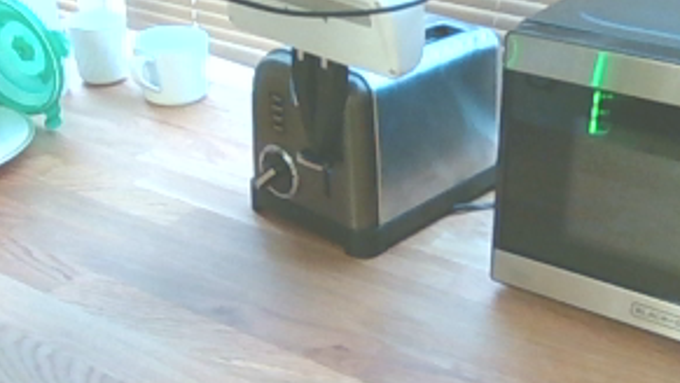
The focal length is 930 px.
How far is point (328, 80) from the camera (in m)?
0.80
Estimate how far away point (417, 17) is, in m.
0.73
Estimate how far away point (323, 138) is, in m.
0.83
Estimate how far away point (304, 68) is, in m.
0.81
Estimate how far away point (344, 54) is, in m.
0.76
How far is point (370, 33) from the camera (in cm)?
73.5
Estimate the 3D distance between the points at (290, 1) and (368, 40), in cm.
8.6
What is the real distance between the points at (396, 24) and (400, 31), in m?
0.007
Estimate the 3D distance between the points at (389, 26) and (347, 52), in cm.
5.9
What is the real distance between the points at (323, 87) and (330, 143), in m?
0.06
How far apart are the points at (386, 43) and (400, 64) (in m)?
0.02
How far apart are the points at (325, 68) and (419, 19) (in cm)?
10.5
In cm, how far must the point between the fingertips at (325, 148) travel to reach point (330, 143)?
1.5
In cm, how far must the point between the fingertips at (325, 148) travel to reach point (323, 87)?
6.7
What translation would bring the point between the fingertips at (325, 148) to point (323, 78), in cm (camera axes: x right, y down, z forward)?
0.2, -5.5, -5.1
